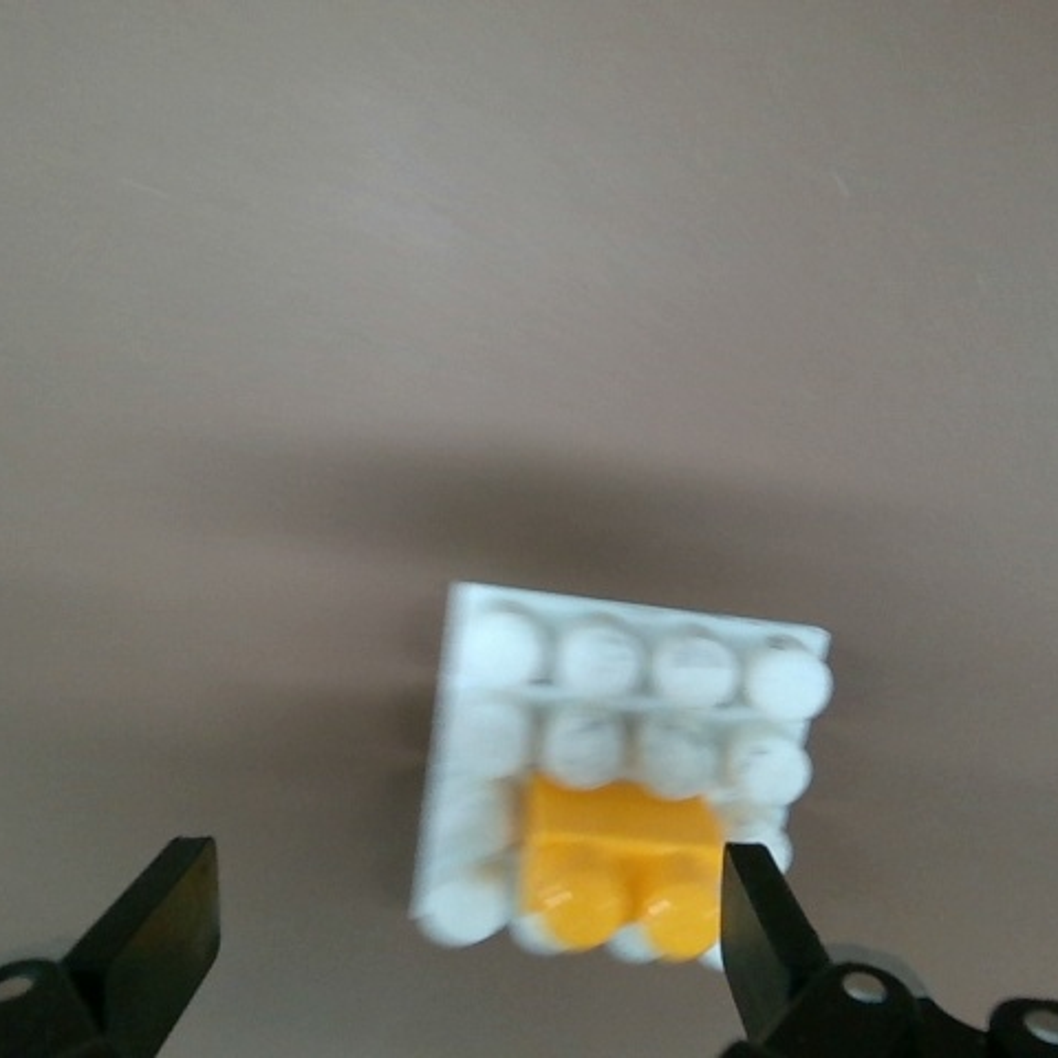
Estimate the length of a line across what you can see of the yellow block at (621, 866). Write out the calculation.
Real span ≈ 4.7 cm
Edge pixels: (617, 927), (627, 784)
Span in the image = √((627 − 617)² + (927 − 784)²) = 143 px
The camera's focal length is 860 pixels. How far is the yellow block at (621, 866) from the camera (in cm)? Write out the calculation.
Distance = focal length × real span ÷ span in the image = 860 × 4.7 ÷ 143 = 28.3 cm
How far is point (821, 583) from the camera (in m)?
0.300
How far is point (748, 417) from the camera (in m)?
0.285
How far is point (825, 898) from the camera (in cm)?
32.8
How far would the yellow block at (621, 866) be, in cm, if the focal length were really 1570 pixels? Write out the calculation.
Distance = focal length × real span ÷ span in the image = 1570 × 4.7 ÷ 143 = 51.6 cm
